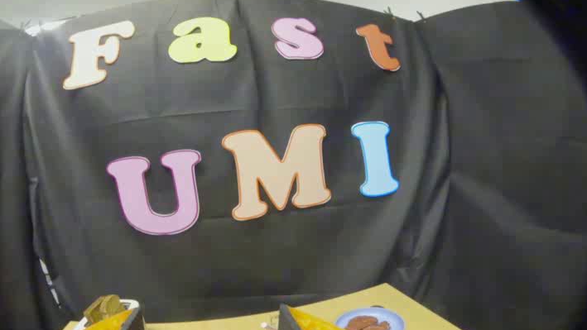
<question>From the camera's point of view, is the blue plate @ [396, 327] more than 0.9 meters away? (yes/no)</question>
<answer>no</answer>
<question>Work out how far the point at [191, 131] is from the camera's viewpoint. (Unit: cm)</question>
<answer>76.4 centimeters</answer>
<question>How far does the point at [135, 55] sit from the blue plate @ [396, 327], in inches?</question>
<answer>47.4 inches</answer>
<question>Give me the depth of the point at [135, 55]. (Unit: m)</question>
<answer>0.720 meters</answer>
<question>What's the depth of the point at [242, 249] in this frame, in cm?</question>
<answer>79.6 centimeters</answer>
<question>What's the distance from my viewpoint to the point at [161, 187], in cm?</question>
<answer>73.4 centimeters</answer>
